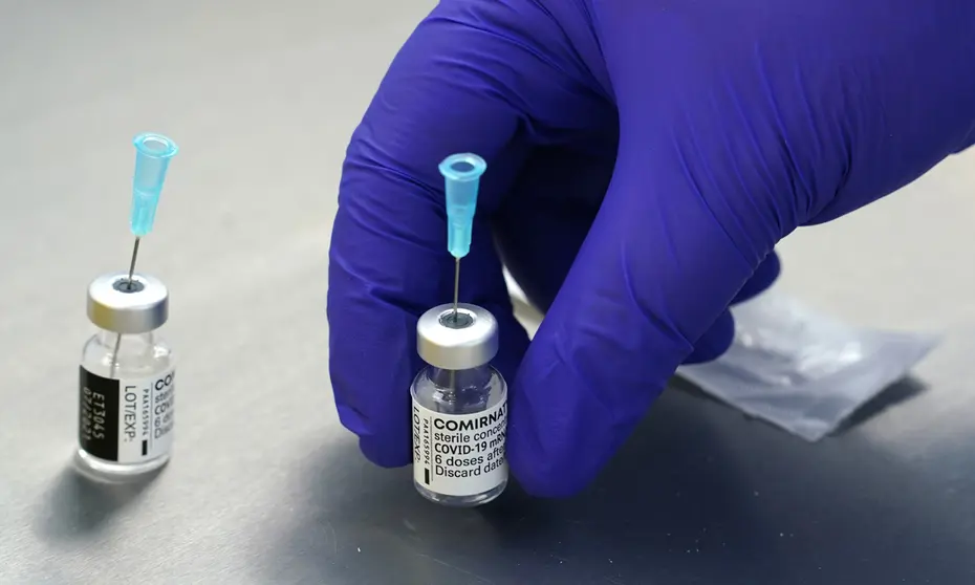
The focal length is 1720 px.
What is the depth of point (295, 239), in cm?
37.1
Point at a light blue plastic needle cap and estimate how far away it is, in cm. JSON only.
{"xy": [461, 198], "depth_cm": 26.0}
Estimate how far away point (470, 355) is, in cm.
26.5
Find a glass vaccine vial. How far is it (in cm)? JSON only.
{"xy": [126, 381], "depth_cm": 28.6}
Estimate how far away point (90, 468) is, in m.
0.30
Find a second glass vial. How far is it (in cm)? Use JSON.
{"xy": [458, 409], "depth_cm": 27.6}
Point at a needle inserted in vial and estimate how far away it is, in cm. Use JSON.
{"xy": [145, 198], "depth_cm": 28.5}
